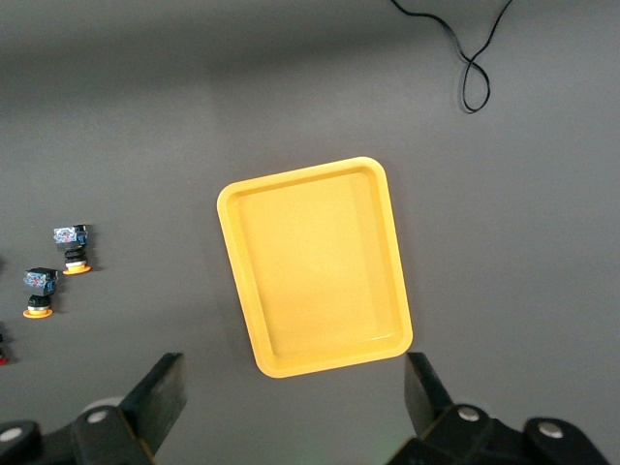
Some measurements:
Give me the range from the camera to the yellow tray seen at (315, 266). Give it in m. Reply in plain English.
Roughly 0.62 m from the viewpoint.
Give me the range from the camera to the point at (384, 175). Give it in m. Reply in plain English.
Roughly 0.57 m from the viewpoint.
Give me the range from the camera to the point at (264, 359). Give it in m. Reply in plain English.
Roughly 0.63 m from the viewpoint.
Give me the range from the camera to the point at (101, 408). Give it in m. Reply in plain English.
Roughly 0.11 m from the viewpoint.
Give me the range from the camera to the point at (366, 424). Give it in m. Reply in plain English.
Roughly 0.68 m from the viewpoint.
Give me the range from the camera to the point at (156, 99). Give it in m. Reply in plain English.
Roughly 0.59 m from the viewpoint.
